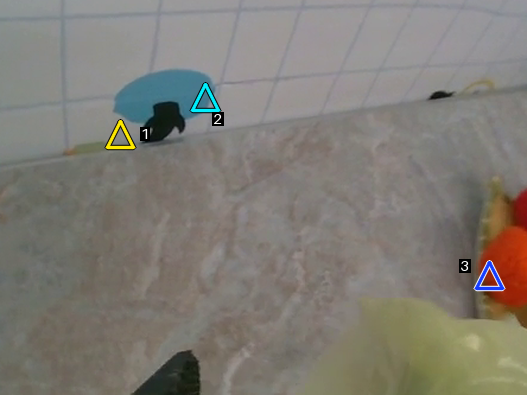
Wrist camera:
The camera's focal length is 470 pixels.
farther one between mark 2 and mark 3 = mark 2
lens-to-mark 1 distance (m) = 0.419
